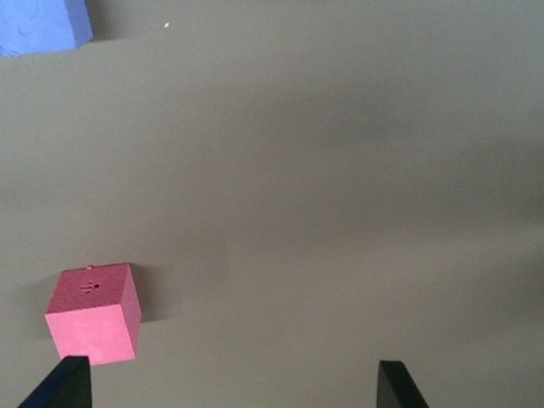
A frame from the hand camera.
Prompt: Verify: pixel (89, 0) has smaller depth from the camera than pixel (401, 155).
Response: yes

Prompt: Let me know the depth of pixel (174, 44).
Response: About 36.0 centimeters from the camera.

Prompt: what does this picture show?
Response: A wrist camera view of a plain grey surface with a pink cube at lower left, a blue block cut off at the top left corner, and two dark gripper tips at the bottom edge.

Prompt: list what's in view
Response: pink cube, blue block, dark gripper tips, grey surface, tiny pale speck

Prompt: What's the camera depth reading for the red-pink cube at (94, 310)?
Response: Roughly 38.2 centimeters.

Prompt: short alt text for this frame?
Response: Pink and blue blocks on a grey surface

